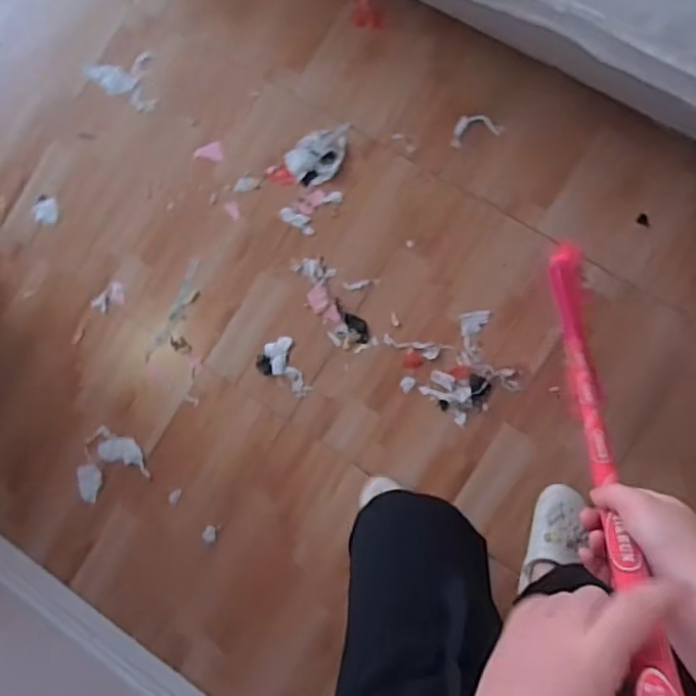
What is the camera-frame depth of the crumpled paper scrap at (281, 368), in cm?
132.9
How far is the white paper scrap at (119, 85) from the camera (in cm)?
141.0
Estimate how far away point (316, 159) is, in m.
1.331
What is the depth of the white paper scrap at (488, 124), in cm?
129.0
